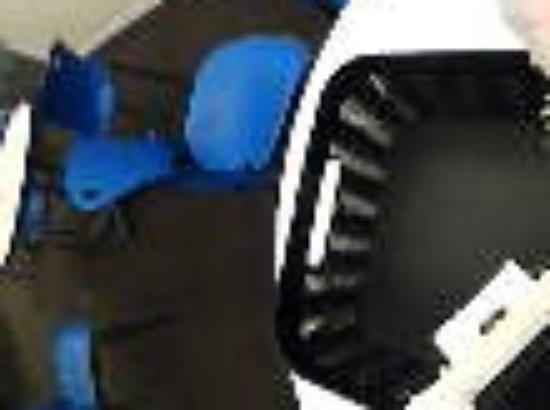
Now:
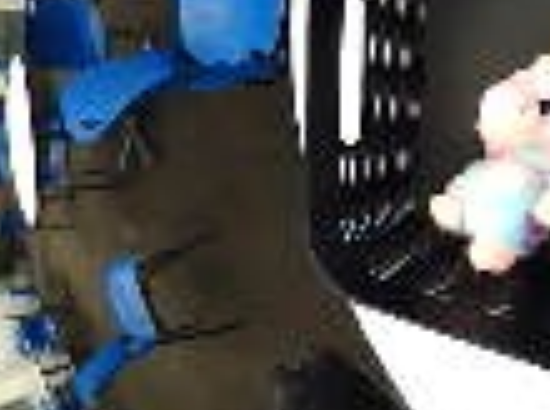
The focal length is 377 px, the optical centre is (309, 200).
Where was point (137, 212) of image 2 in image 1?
[99, 282]
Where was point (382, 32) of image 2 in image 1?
[352, 190]
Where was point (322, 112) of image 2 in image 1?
[300, 242]
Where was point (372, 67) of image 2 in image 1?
[339, 215]
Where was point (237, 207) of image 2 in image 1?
[200, 298]
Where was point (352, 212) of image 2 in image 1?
[309, 315]
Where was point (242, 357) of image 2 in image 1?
out of view
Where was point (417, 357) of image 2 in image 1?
out of view
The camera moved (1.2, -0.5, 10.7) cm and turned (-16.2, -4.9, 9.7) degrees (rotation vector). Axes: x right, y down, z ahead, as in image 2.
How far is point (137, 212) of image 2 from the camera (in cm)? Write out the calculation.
In image 1: (99, 282)
Lens distortion: too large to triangulate
Depth by eye ≈ 254.6 cm
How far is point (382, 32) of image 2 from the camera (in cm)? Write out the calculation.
In image 1: (352, 190)
Lens distortion: too large to triangulate
Depth by eye ≈ 26.6 cm
